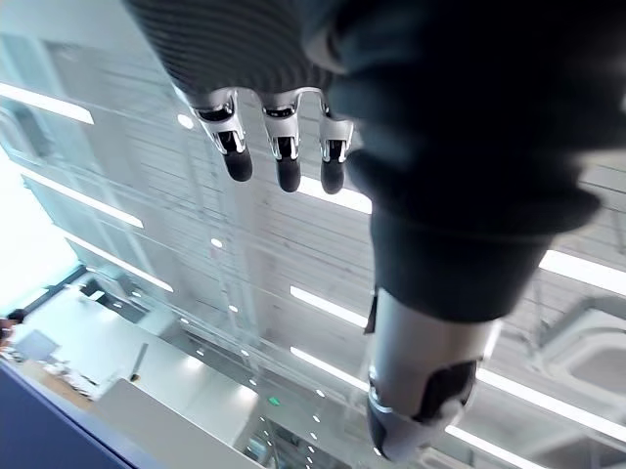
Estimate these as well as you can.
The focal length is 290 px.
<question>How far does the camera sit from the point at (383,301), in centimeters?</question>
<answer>It's roughly 12.7 cm from the lens.</answer>
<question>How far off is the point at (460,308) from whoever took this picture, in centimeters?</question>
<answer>Roughly 7.8 cm from the viewpoint.</answer>
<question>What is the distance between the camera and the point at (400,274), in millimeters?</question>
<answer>About 80 mm from the camera.</answer>
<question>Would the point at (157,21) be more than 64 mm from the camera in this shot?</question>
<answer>Yes</answer>
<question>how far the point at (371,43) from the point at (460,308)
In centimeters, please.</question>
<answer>Around 6.5 cm.</answer>
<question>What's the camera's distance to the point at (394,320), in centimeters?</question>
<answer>Its depth is about 12.5 cm.</answer>
